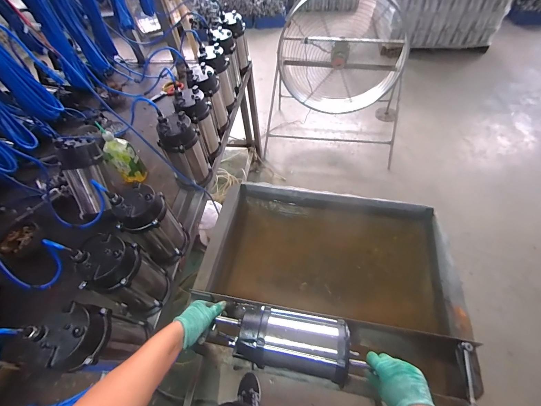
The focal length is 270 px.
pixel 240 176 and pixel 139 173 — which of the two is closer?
pixel 139 173

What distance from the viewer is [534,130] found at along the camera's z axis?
6.809ft

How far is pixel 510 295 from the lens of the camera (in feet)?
4.66

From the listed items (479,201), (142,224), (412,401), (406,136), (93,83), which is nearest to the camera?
(412,401)

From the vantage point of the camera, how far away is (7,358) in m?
0.70

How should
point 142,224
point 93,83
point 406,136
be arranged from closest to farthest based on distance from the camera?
point 142,224
point 93,83
point 406,136

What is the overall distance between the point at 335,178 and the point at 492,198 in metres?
1.03

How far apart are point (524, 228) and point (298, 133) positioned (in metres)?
1.61

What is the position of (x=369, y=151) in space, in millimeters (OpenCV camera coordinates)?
(751, -389, 2017)

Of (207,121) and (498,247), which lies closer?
(207,121)

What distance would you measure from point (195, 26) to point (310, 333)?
71.78 inches

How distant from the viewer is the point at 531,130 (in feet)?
6.80

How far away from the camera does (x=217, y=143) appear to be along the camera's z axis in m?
1.09

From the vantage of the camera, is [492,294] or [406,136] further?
[406,136]

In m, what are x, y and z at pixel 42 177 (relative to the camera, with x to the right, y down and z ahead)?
(-0.912, -0.101, 1.062)

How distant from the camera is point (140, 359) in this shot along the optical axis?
19.04 inches

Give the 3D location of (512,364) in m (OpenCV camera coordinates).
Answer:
(1.219, 0.813, 1.333)

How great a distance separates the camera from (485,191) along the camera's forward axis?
1807mm

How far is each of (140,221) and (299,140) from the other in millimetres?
1724

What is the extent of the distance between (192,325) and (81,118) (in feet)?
4.00

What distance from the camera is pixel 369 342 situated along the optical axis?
68.7cm

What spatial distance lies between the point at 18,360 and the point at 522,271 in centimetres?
232.6

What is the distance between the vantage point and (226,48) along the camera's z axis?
1.14 metres
